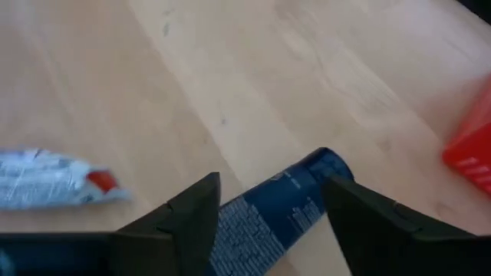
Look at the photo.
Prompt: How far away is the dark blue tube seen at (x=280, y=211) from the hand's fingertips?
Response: 1.6 cm

